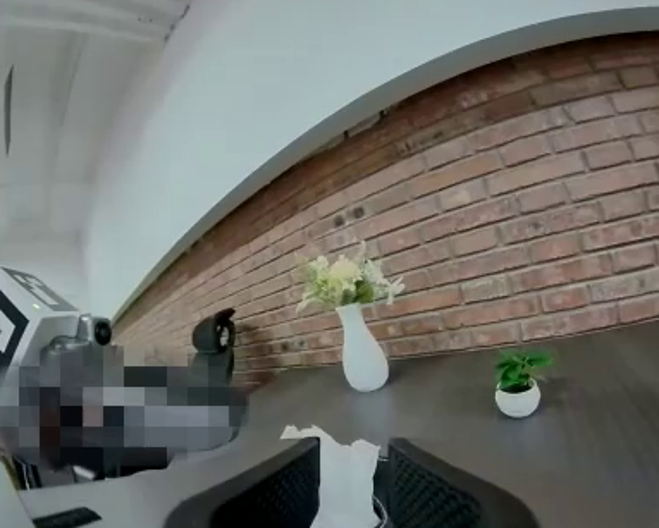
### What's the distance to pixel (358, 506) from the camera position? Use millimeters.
Around 116 millimeters.

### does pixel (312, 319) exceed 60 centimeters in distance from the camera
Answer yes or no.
yes

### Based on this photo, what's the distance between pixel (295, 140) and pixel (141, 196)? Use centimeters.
My estimate is 123.1 centimeters.

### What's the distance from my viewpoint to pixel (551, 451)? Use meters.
Somewhere near 0.179 meters.

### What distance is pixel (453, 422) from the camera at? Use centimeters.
The camera is 31.5 centimeters from pixel (453, 422).

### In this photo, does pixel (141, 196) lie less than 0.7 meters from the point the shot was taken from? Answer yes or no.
no

